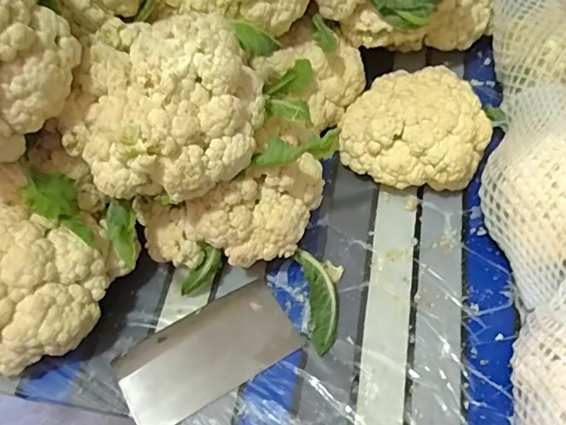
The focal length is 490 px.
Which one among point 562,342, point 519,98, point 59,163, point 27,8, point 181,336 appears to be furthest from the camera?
point 519,98

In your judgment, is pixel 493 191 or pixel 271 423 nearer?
pixel 271 423

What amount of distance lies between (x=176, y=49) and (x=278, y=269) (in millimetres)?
253

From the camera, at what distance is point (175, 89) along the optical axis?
0.41m

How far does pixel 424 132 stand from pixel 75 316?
1.342ft

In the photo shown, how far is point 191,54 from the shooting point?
43.2cm

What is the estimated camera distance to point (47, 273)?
437 millimetres

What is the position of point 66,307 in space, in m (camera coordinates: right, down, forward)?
(-0.195, 0.088, 0.440)

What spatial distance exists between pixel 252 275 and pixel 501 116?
0.37 m

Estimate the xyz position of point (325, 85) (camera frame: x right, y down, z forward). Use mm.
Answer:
(53, -152, 617)

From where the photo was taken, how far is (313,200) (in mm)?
550

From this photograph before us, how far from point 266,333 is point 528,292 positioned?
11.14 inches

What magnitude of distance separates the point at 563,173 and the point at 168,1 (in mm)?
432

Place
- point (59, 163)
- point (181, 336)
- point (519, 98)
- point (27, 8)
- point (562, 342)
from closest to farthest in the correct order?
point (27, 8) → point (562, 342) → point (59, 163) → point (181, 336) → point (519, 98)

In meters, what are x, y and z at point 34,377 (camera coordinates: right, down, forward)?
(-0.249, 0.168, 0.485)

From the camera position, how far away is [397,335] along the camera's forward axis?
0.51 metres

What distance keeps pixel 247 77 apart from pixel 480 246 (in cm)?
33.2

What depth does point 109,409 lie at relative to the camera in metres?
0.47

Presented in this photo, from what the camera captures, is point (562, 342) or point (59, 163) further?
point (59, 163)

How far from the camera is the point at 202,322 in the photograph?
0.52 m

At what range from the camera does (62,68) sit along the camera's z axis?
1.274 feet

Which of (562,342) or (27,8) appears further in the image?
(562,342)

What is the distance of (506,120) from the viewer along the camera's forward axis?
0.61m
